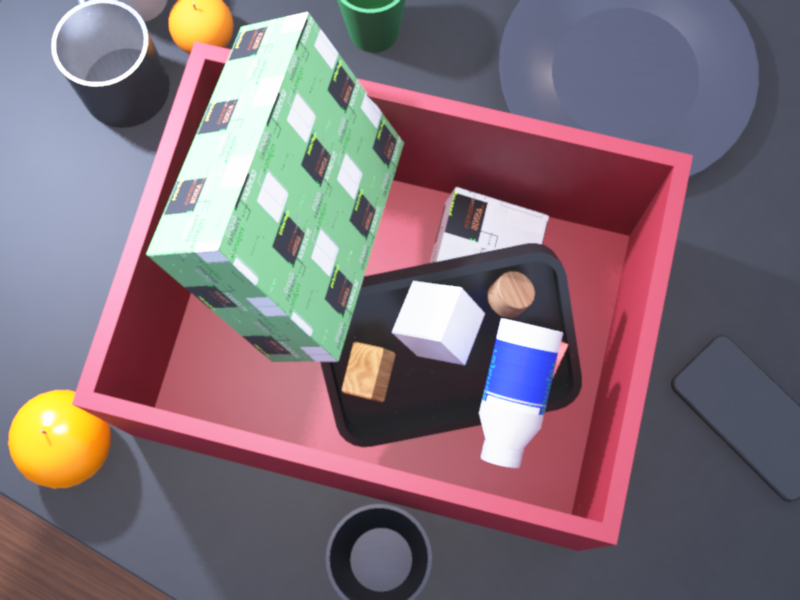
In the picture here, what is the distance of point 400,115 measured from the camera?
829mm

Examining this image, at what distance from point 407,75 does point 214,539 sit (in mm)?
468

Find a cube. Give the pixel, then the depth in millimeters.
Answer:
(438, 322), 771 millimeters

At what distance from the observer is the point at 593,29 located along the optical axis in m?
1.01

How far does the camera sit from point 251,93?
0.73 m

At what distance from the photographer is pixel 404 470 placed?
90.0cm

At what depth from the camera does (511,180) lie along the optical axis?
89.9 centimetres

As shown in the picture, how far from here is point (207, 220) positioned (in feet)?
2.21

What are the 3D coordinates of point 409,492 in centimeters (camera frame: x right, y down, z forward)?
(0.7, 13.7, 73.9)

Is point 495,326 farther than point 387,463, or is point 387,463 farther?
point 387,463

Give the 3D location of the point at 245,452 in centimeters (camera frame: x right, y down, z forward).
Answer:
(-11.5, 11.3, 76.8)

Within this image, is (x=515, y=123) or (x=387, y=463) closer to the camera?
(x=515, y=123)

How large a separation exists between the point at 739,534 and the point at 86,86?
686 mm

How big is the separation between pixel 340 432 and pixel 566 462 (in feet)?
0.67

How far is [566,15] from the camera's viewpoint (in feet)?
3.31

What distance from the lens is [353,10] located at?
3.019 ft

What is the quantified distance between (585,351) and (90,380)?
42.7cm

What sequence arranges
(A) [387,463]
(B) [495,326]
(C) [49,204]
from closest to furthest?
(B) [495,326] < (A) [387,463] < (C) [49,204]

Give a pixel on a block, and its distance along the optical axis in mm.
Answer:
(368, 372), 812 mm
